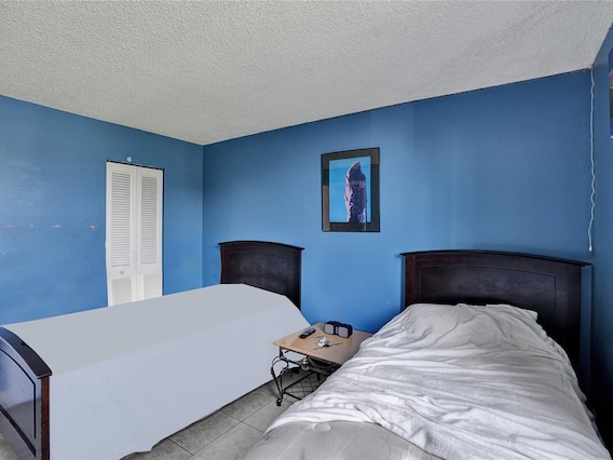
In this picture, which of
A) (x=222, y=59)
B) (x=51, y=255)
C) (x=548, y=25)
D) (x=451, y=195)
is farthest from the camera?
(x=51, y=255)

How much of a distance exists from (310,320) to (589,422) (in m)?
2.18

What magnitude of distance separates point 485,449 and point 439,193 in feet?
5.80

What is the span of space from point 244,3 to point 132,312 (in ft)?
7.75

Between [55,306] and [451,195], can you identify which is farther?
[55,306]

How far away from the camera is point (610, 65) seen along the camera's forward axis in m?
1.55

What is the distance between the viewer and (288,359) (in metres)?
2.76

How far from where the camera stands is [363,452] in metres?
1.05

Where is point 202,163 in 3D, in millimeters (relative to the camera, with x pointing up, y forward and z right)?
(856, 4037, -1341)

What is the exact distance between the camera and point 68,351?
1.83 metres

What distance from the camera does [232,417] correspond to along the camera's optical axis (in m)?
2.34

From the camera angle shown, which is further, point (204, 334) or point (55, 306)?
point (55, 306)

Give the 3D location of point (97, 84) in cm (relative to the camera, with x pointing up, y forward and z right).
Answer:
(105, 228, -151)

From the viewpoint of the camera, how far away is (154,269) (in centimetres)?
354

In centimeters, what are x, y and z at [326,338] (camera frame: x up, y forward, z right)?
(-88, 253, 16)

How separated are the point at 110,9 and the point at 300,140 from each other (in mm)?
1896

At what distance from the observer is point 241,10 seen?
4.79 ft

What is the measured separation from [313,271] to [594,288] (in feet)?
6.78

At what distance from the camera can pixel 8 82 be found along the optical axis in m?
2.26

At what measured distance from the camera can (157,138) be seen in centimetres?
353

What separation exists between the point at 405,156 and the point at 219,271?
2567 millimetres

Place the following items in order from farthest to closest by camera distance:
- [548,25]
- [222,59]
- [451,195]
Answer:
[451,195] > [222,59] > [548,25]
